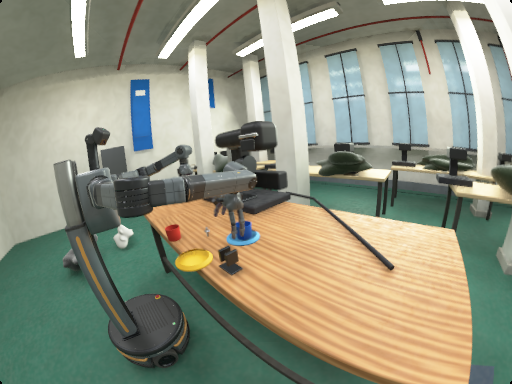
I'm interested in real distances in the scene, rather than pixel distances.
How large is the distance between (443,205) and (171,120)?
750.6 centimetres

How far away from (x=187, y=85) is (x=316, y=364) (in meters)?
7.08

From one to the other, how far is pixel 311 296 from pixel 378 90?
5.48 meters

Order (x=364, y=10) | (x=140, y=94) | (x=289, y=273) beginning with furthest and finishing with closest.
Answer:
(x=140, y=94)
(x=364, y=10)
(x=289, y=273)

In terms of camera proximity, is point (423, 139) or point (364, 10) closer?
point (364, 10)

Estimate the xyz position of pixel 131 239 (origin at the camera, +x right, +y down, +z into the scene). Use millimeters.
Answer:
(-2159, 824, 2770)

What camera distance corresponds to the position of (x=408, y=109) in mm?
3338

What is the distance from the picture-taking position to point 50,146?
281.8 centimetres

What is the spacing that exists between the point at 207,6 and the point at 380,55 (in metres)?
4.42

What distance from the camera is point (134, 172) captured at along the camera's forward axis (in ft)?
3.83

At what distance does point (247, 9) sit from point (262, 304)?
480.1 cm

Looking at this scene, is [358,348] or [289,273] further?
[289,273]

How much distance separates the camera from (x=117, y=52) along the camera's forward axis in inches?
122.63

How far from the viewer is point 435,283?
40.6 centimetres

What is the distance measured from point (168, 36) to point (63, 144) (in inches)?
150.81

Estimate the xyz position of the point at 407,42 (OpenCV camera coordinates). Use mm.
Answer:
(3811, -3760, 2654)

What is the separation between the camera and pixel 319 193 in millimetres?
4543

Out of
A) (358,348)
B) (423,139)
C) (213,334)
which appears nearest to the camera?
(358,348)

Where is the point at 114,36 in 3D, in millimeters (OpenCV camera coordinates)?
(-3205, -3522, 2442)

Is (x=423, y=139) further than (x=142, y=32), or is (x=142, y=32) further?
(x=423, y=139)

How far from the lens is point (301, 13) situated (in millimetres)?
2715

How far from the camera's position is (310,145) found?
592.7 cm

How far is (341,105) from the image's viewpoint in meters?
4.68
